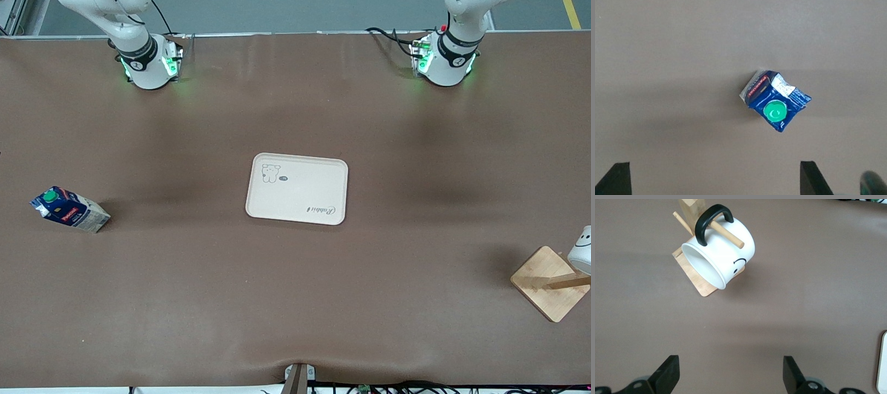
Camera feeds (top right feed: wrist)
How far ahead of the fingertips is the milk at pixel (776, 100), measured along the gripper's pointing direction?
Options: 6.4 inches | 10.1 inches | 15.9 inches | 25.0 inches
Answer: 10.1 inches
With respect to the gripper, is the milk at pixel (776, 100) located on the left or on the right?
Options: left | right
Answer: right
